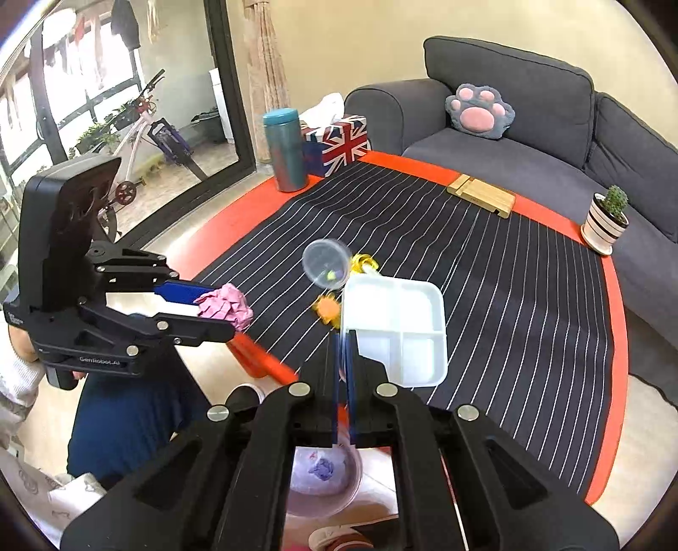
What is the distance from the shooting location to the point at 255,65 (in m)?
1.03

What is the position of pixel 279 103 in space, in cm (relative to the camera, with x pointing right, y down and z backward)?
(-33.2, -96.8, -121.7)

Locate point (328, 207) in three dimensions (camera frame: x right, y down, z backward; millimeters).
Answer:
(-16, -112, -426)

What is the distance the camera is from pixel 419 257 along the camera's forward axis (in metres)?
0.33

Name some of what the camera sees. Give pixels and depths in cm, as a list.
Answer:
- white compartment tray (396, 326): 13.1 cm
- bin (324, 475): 48.8 cm

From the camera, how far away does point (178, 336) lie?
0.13 meters

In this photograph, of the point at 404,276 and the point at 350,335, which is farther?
the point at 404,276

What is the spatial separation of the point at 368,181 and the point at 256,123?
1244mm

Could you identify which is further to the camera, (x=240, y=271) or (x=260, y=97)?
(x=260, y=97)

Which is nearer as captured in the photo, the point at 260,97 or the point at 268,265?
the point at 268,265

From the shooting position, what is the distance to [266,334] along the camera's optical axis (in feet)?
0.91

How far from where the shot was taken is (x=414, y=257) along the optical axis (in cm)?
33.3

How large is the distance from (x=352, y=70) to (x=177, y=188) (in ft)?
4.84

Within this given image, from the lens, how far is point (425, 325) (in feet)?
0.45

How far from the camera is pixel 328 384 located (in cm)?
8.7

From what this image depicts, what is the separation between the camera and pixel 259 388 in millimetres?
683

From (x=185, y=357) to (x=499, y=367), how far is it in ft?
3.05

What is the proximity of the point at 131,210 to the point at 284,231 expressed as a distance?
1.97 m
